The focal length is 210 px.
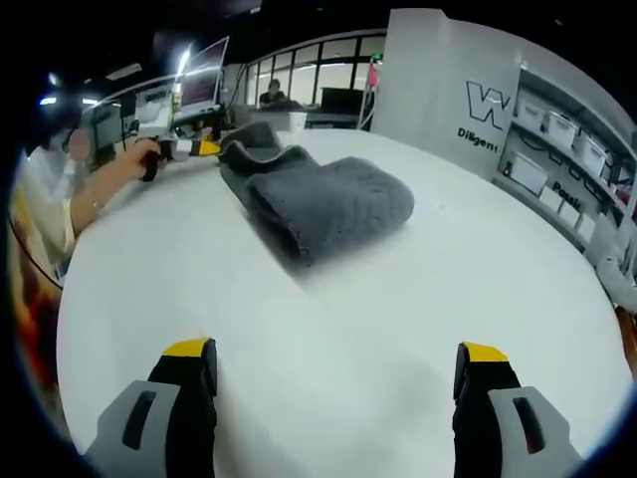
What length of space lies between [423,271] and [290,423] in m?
0.187

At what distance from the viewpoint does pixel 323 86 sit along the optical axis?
3276 mm

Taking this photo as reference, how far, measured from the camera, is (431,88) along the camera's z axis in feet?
5.687

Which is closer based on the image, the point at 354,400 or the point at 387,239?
the point at 354,400

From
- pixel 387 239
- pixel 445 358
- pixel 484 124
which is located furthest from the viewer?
pixel 484 124

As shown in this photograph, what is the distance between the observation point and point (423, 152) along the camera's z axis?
80.1 cm

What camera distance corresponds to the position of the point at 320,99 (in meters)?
3.487

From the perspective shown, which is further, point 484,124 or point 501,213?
point 484,124

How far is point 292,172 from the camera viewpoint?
0.836ft

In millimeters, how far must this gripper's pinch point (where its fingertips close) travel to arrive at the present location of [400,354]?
47

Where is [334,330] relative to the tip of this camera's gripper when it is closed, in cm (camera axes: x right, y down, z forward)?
(-0.8, 0.5, 1.9)

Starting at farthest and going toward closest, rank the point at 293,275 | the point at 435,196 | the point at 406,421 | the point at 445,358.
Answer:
the point at 435,196 → the point at 293,275 → the point at 445,358 → the point at 406,421

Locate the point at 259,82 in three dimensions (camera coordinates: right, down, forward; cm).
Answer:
(-196.1, -459.7, 423.1)

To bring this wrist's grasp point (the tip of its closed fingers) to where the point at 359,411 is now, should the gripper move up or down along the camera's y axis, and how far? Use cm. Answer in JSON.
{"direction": "down", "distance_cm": 4.6}

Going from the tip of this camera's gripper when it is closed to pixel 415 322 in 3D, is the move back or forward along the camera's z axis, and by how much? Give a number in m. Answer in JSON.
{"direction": "forward", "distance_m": 0.030}

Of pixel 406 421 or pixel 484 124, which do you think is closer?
pixel 406 421

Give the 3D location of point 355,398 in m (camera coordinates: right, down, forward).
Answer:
(0.016, 0.095, 0.107)

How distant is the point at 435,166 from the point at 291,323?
2.245 feet

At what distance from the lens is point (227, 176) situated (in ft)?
1.085

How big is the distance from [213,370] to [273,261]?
0.404ft

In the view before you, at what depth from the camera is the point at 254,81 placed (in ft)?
13.764

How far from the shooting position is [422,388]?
0.112 meters

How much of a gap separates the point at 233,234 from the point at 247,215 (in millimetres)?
41

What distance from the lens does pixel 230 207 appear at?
262 mm

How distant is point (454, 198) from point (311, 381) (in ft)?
1.473

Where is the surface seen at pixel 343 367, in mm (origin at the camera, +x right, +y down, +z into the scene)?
(9, 80, 125)

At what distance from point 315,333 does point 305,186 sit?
152 mm
